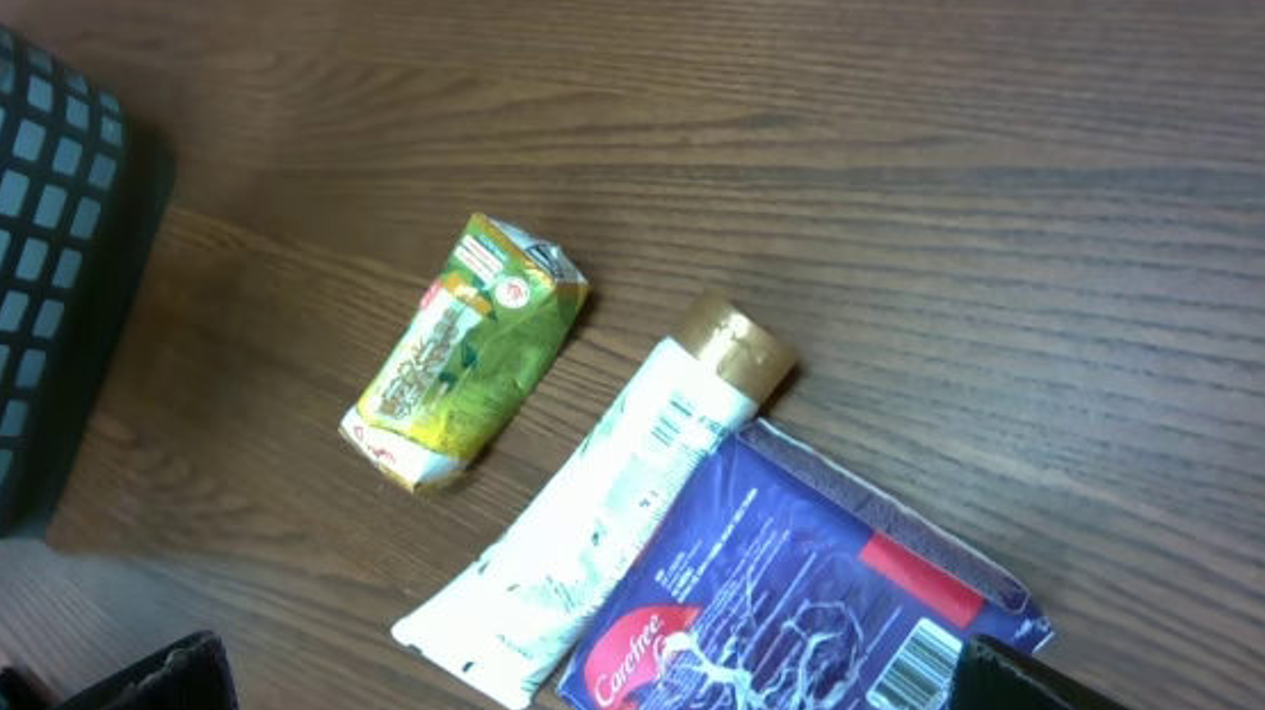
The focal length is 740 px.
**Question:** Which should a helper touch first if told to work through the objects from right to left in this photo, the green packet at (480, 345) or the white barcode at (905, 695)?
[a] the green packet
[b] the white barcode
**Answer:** b

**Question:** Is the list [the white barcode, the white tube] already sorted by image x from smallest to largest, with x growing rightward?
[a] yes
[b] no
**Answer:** b

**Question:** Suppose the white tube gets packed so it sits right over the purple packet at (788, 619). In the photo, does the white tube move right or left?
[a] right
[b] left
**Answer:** a

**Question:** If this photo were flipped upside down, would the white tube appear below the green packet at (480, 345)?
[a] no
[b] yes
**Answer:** a

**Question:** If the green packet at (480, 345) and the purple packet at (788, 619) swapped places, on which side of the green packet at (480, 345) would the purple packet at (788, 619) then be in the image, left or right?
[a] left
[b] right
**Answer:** a

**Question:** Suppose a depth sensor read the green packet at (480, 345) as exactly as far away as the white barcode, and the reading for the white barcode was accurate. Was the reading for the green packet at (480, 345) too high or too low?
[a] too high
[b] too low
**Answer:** b

